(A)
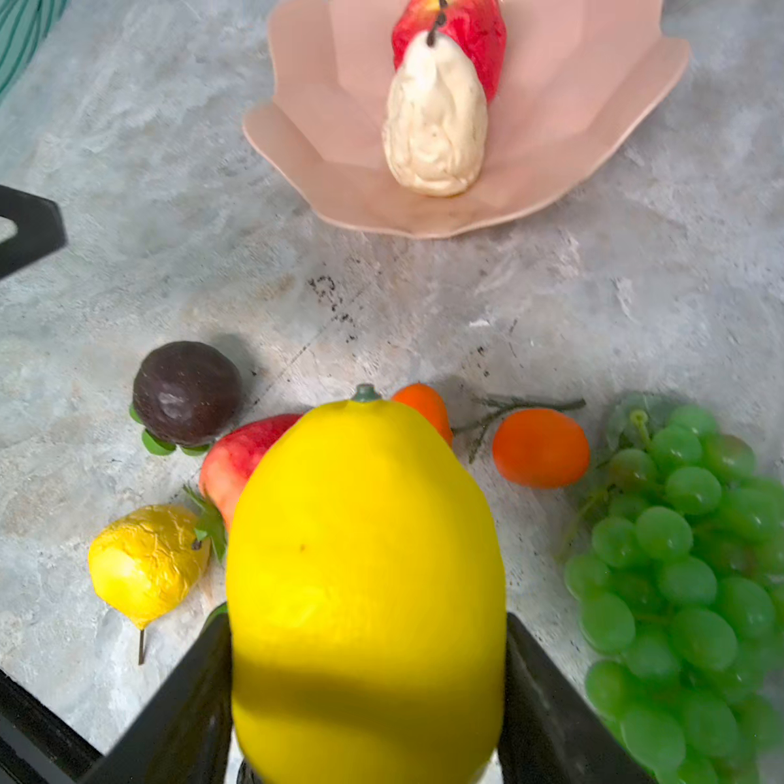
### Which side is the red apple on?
Left

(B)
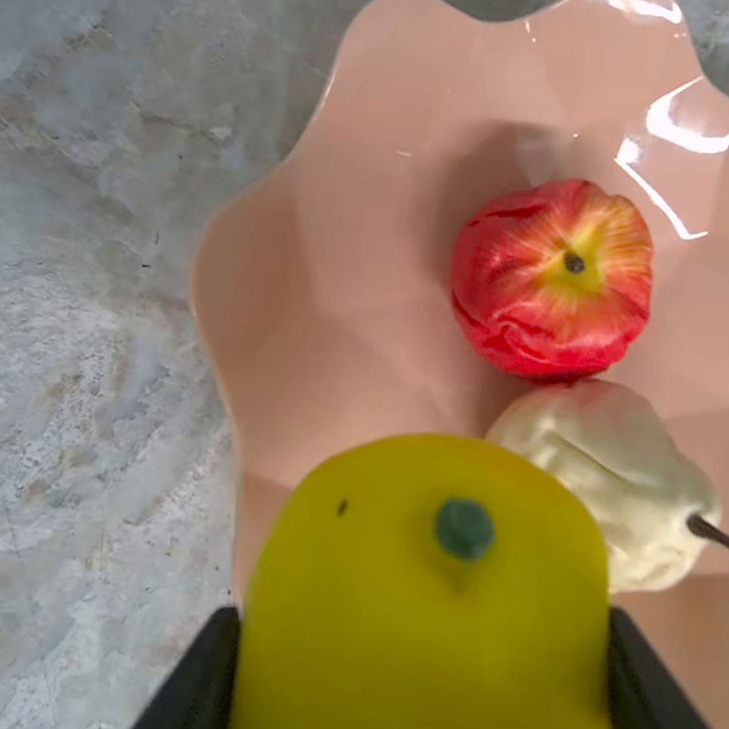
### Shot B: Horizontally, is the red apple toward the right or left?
Right

